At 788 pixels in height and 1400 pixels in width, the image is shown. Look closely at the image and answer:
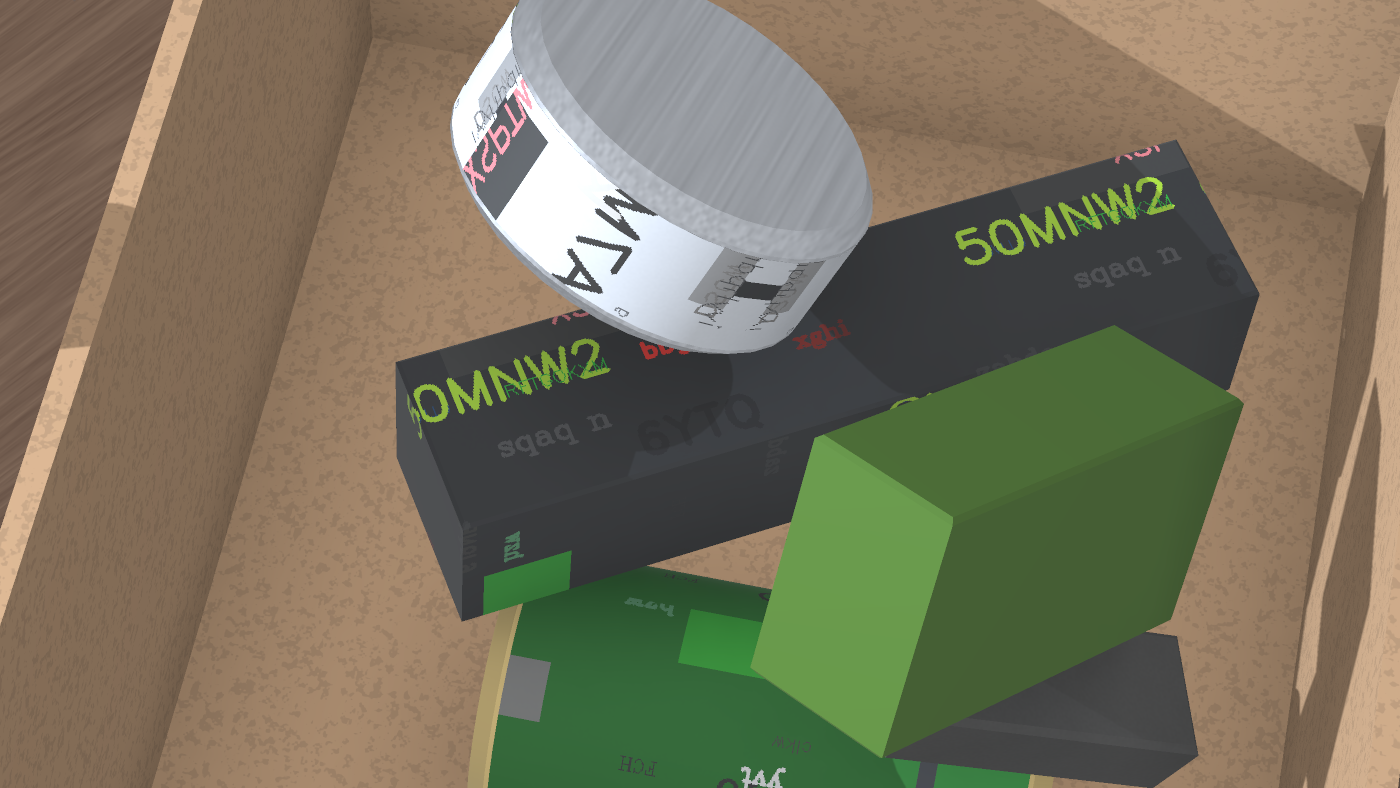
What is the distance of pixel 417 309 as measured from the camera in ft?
3.12

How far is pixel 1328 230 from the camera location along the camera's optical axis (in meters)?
0.97

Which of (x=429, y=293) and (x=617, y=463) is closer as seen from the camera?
(x=617, y=463)

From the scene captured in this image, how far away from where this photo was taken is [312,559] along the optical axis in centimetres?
91.7

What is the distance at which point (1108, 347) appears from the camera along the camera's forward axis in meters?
0.80

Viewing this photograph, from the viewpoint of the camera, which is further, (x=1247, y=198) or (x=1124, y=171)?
(x=1247, y=198)

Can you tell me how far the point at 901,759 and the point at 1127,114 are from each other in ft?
0.71

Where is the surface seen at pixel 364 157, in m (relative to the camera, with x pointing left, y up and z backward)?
(0.083, 0.058, -0.974)

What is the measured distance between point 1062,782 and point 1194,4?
182mm

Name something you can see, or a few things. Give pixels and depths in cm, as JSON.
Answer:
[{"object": "box", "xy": [731, 436], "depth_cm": 81.8}, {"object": "can", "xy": [662, 168], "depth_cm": 77.5}]

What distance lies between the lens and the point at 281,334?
94.3 cm

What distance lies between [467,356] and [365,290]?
0.14 metres

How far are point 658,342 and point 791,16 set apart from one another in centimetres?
17.8

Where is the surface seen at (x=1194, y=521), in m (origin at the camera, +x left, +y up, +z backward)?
(-0.100, -0.026, -0.801)

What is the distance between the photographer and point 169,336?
2.687 ft

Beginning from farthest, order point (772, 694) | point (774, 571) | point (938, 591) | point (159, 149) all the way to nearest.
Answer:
point (774, 571), point (772, 694), point (159, 149), point (938, 591)

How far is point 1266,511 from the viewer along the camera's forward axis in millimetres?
930

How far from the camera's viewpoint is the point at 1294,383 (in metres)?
0.95
